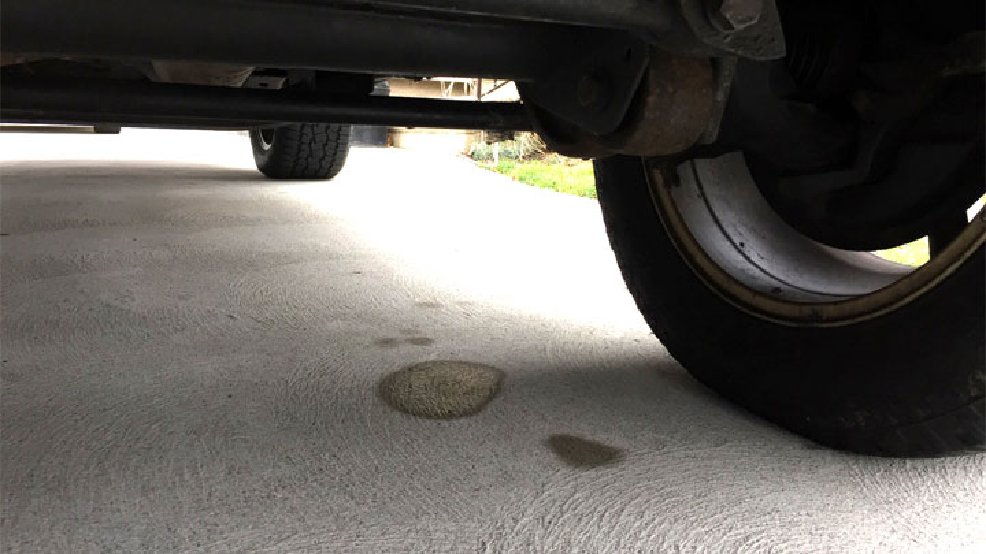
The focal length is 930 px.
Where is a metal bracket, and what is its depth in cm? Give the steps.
Position in the image: (593, 84)
Opposite edges: (542, 108), (649, 54)
Size in the image = sqrt((649 - 542)**2 + (108 - 54)**2) = 120 px
True size ~ 11.8 cm
Depth = focal length * true size / size in the image = 930 * 11.8 / 120 = 91.5 cm
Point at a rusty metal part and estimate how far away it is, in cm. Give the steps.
Position in the image: (667, 108)
Opposite edges: (627, 153), (710, 60)
Size in the image = sqrt((710 - 627)**2 + (153 - 60)**2) = 125 px
True size ~ 11.9 cm
Depth = focal length * true size / size in the image = 930 * 11.9 / 125 = 88.5 cm
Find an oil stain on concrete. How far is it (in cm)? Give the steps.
Position in the image: (441, 389)
Opposite edges: (378, 391), (499, 385)
Size in the image = sqrt((499 - 378)**2 + (391 - 385)**2) = 121 px
True size ~ 15.7 cm
Depth = focal length * true size / size in the image = 930 * 15.7 / 121 = 120.7 cm
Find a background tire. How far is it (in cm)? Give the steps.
Position in the image: (300, 151)
Opposite edges: (254, 152), (348, 148)
Size in the image = sqrt((348 - 254)**2 + (152 - 148)**2) = 94 px
True size ~ 32.6 cm
Depth = focal length * true size / size in the image = 930 * 32.6 / 94 = 322.5 cm
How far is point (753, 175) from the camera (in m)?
1.235
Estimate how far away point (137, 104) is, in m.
1.132
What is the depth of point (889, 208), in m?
1.094
